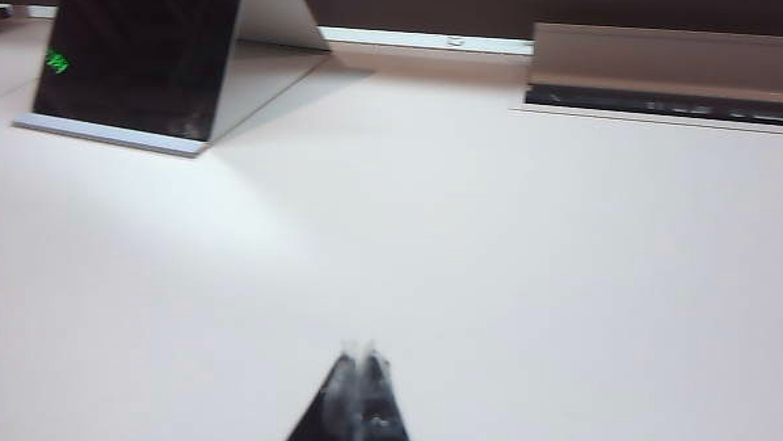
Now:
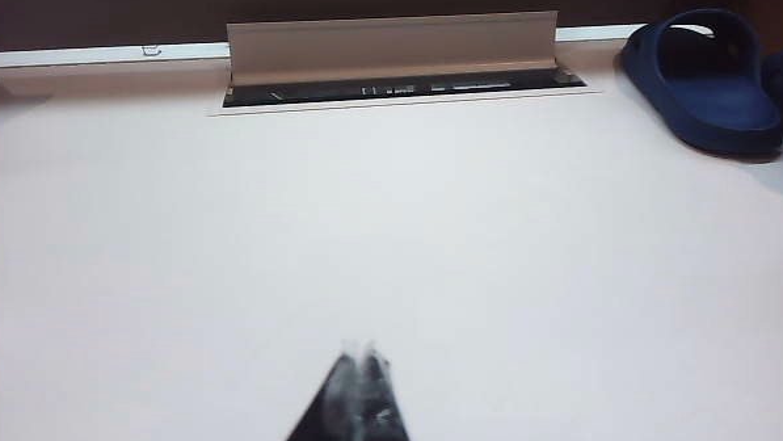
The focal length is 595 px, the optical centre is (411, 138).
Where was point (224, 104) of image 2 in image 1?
[526, 100]
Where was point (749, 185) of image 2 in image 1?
out of view
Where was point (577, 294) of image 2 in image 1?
out of view
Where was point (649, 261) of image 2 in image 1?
out of view
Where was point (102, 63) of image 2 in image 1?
[416, 47]
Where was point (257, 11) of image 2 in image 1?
[564, 13]
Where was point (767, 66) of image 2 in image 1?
out of view
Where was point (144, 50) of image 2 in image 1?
[452, 39]
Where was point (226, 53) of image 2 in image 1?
[528, 50]
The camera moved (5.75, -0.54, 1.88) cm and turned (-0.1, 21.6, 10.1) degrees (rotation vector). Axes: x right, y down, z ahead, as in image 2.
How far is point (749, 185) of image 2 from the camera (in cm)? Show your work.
Same point in image 1: out of view, so can't triangulate
Estimated depth ≈ 44.4 cm
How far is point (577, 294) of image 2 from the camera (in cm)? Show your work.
Same point in image 1: out of view, so can't triangulate
Estimated depth ≈ 34.5 cm
